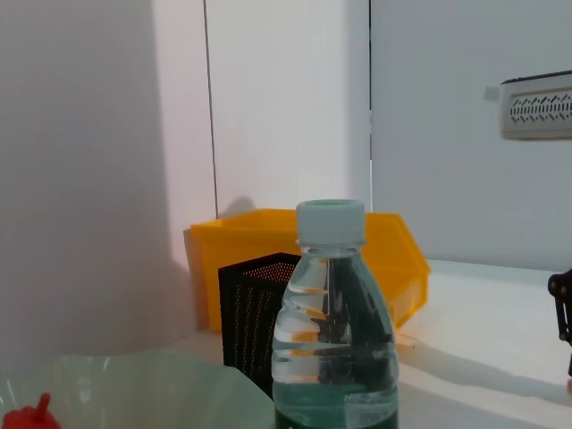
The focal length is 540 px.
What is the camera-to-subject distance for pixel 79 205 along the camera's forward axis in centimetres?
47.5

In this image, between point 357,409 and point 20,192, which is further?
point 20,192

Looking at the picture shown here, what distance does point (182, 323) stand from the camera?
0.588 meters

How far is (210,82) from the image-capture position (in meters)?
0.611

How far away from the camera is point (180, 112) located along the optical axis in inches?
22.55

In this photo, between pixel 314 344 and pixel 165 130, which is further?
pixel 165 130

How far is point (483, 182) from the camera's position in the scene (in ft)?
2.856

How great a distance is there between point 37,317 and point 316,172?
0.469 m

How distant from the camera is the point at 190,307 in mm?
597

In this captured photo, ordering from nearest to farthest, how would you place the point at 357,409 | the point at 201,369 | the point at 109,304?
1. the point at 357,409
2. the point at 201,369
3. the point at 109,304

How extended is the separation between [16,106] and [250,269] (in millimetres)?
221

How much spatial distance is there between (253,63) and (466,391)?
44.1 centimetres

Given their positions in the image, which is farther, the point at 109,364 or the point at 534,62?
the point at 534,62

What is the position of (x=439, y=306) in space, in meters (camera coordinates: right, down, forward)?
(0.196, 0.110, 0.673)

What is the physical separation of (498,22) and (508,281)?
0.387 m

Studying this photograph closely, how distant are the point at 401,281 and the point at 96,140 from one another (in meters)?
0.339

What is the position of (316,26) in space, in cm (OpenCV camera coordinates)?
(5.4, -27.8, 79.7)

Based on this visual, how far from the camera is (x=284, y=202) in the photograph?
0.744 metres

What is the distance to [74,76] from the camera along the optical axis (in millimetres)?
466

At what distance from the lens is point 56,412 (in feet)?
1.207

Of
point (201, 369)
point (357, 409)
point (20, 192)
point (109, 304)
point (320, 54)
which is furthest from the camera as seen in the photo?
point (320, 54)

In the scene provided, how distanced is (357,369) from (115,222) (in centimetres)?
33.7

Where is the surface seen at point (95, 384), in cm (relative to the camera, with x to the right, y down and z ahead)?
(-12.8, 11.7, 38.2)
